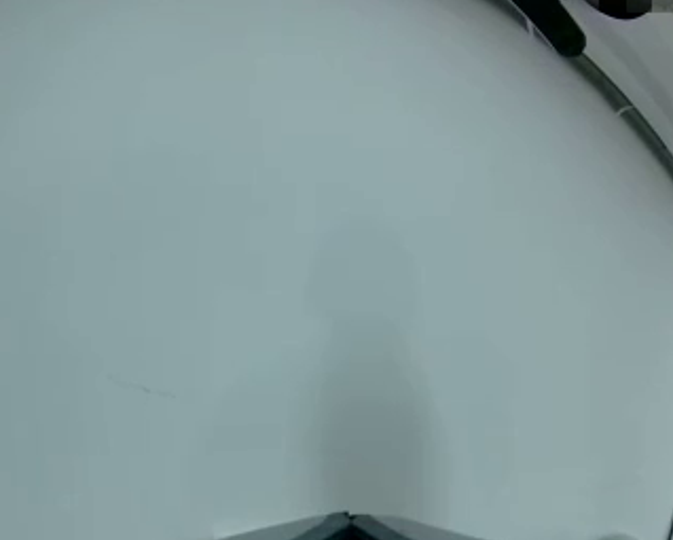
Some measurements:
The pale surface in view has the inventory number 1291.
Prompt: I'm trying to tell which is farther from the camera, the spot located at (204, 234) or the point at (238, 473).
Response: spot located at (204, 234)

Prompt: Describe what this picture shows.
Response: A close view of a smooth, pale surface with a faint shadow and a small thin mark on it, with a dark curved cable or tube at the top right and a dark gripper tip at the bottom edge.

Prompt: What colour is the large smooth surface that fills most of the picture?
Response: Pale grey-white

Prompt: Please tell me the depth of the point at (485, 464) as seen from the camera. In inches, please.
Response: 22.1

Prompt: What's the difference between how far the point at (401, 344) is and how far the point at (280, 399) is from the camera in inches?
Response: 3.7

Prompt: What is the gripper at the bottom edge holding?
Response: It doesn't appear to be holding anything.

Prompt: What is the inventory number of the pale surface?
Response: 1291

